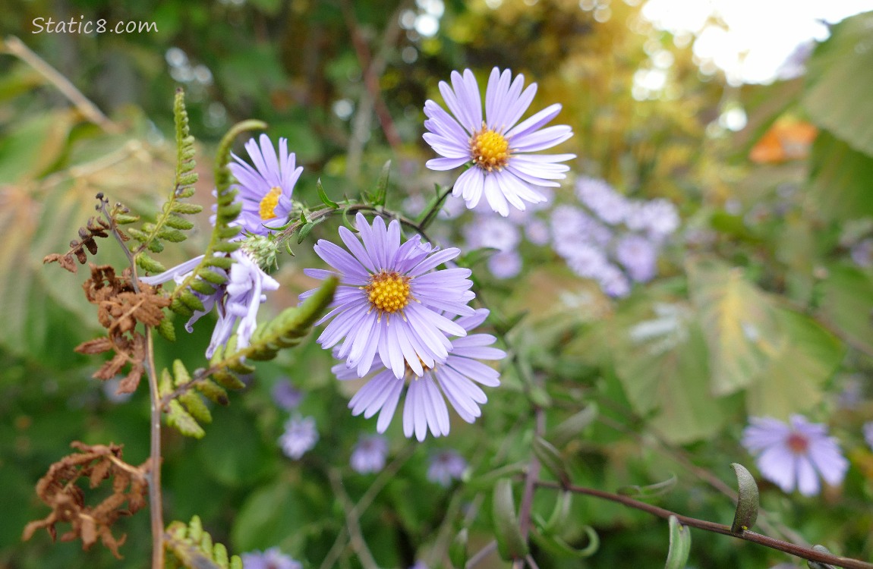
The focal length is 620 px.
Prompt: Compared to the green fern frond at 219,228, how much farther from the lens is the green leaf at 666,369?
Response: About 15.3 centimetres.

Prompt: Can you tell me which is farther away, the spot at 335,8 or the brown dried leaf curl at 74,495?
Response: The spot at 335,8 is further away.

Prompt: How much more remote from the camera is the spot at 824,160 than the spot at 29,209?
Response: It's 5.9 centimetres farther away.

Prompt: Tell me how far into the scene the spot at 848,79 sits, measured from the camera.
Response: About 26.3 centimetres.

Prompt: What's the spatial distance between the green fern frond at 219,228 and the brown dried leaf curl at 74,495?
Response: About 6.2 centimetres, straight-line.

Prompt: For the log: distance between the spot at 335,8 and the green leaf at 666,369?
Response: Just about 31.1 centimetres.

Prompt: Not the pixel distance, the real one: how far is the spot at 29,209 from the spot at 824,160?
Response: Somewhere around 36.5 centimetres.

